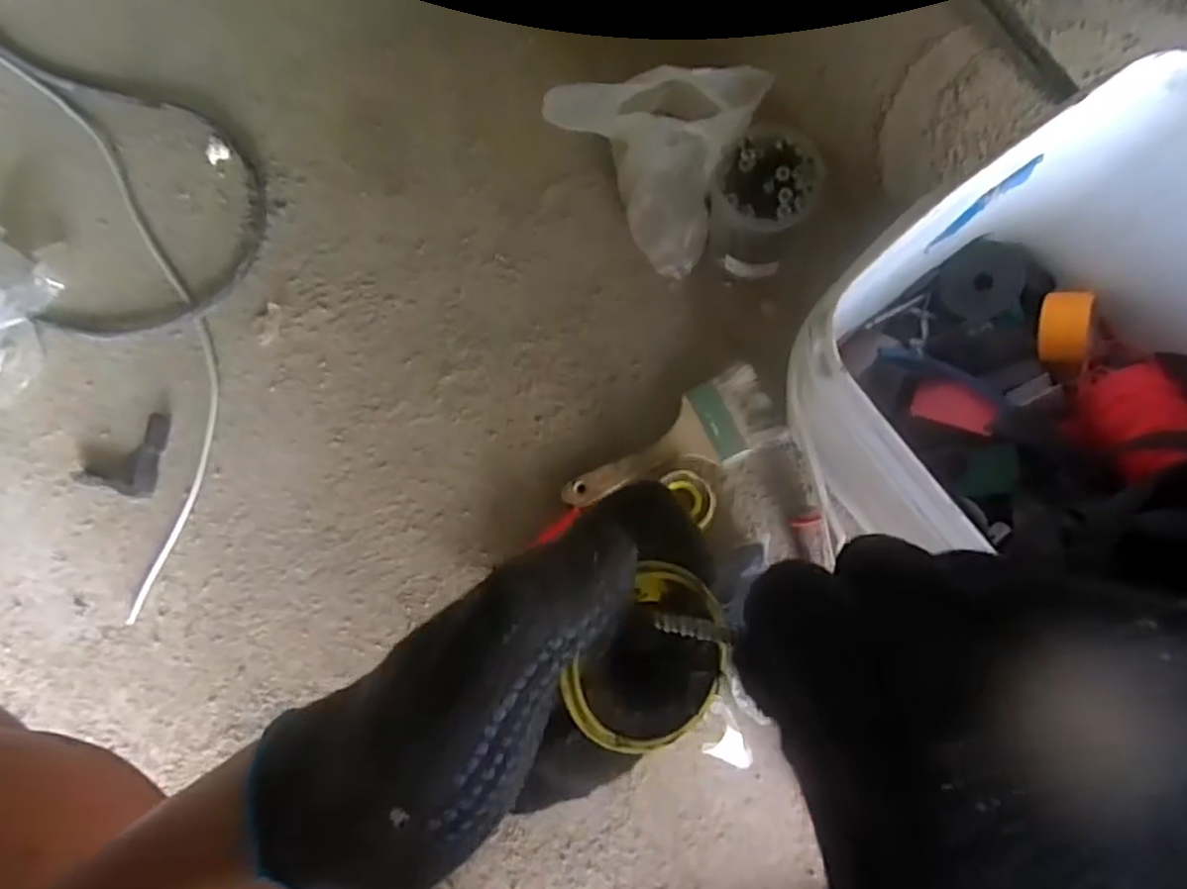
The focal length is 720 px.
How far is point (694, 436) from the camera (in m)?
0.63
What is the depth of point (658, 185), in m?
0.53
